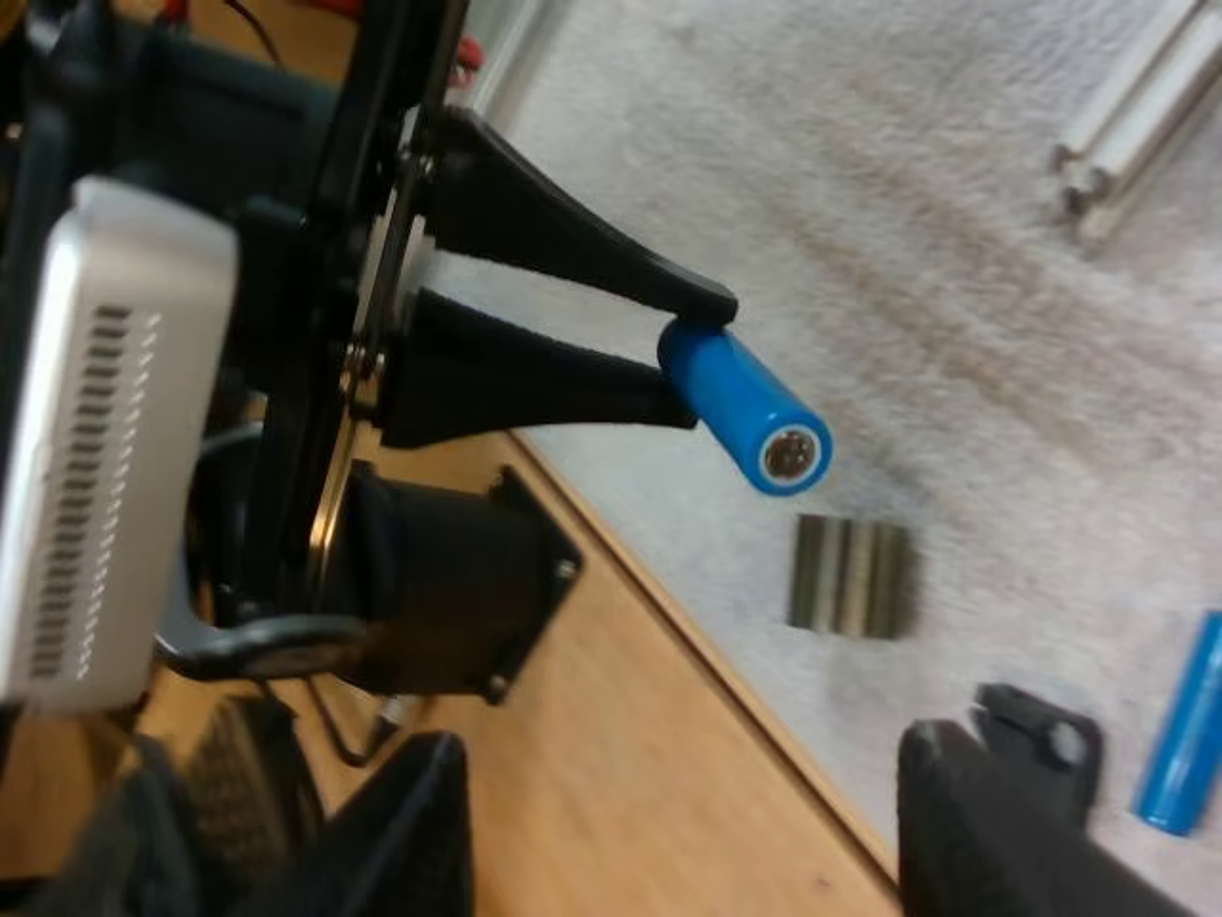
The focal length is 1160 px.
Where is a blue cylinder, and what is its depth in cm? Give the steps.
Position in the image: (774, 438)
Opposite edges: (715, 432), (773, 374)
Size in the image = √((773 - 715)² + (432 - 374)²) = 82 px
Physical size ≈ 1.7 cm
Distance = focal length · physical size / size in the image = 1160 · 1.7 / 82 = 24.0 cm
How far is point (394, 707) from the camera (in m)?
0.588
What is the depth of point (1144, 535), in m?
0.365
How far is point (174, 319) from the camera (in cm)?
17.7
